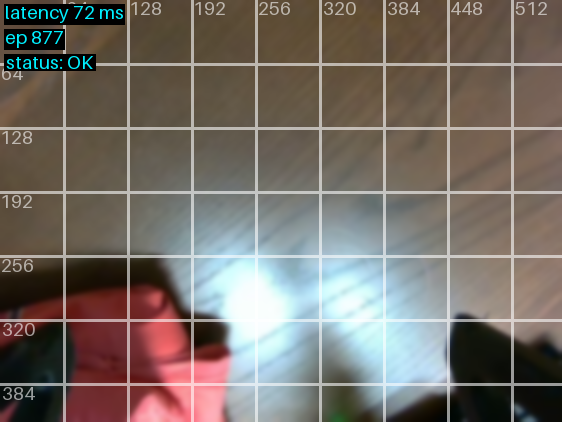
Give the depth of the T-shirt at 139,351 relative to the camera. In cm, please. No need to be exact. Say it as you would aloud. Twenty-five centimetres.
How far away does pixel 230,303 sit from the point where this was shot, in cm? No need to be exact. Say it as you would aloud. Twenty-eight centimetres.
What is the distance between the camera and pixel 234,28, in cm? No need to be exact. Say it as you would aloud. Twenty-three centimetres.
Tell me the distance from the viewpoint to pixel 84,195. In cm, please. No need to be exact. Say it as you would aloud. Twenty-five centimetres.
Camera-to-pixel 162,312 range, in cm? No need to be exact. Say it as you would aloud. Twenty-five centimetres.
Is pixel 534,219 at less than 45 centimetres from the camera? Yep.
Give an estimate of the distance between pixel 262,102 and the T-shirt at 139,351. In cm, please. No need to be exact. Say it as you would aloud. Eighteen centimetres.
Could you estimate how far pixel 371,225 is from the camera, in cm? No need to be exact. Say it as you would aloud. Twenty-eight centimetres.
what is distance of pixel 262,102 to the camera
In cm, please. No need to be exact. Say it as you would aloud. Twenty-four centimetres.
